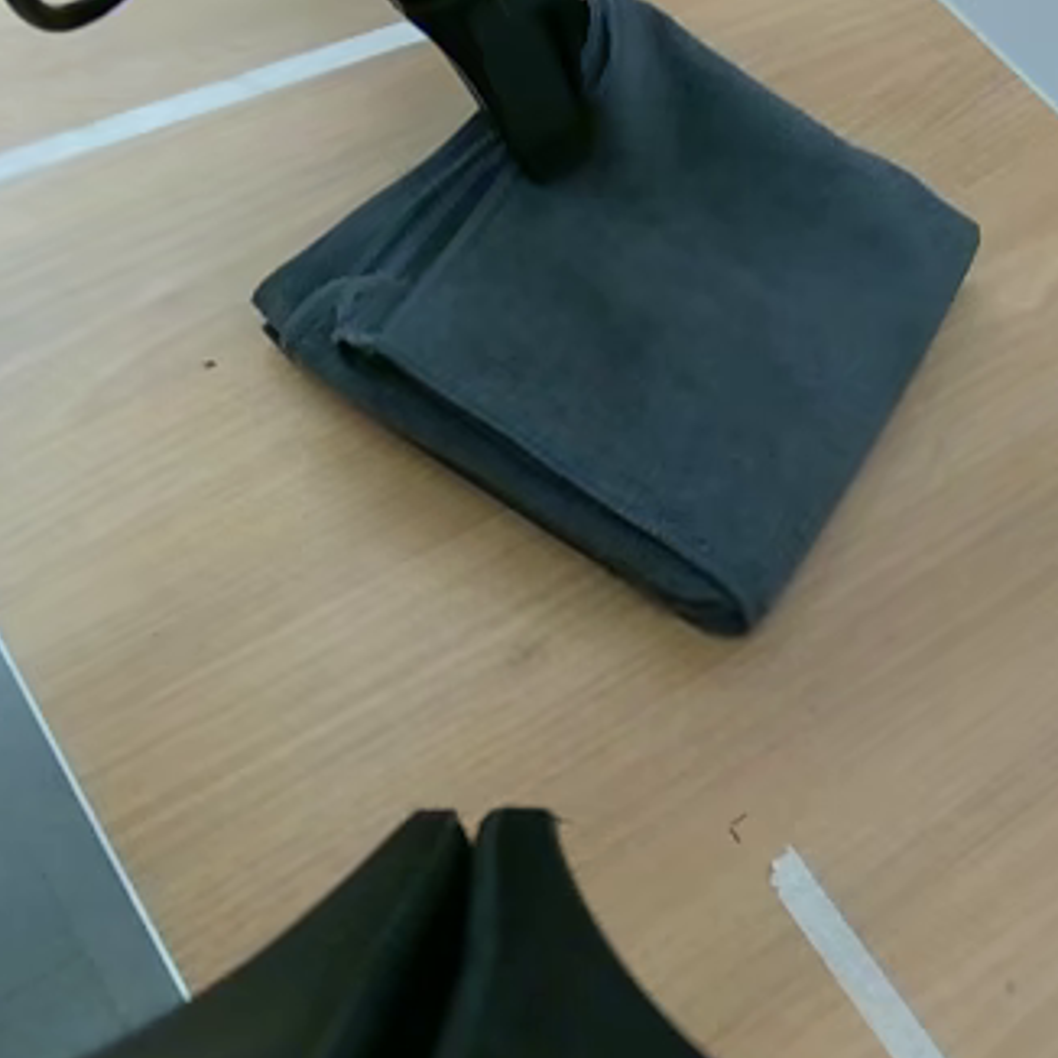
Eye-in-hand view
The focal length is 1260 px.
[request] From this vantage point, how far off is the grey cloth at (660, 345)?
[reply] around 0.399 m
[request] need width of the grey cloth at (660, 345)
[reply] around 0.175 m
